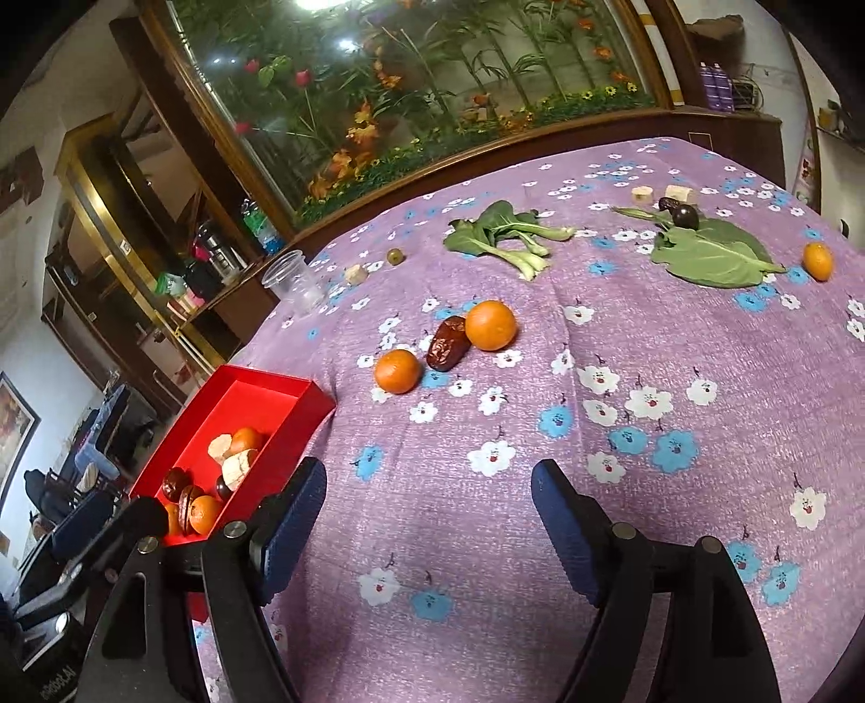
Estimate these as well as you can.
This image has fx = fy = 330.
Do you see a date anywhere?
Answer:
Yep
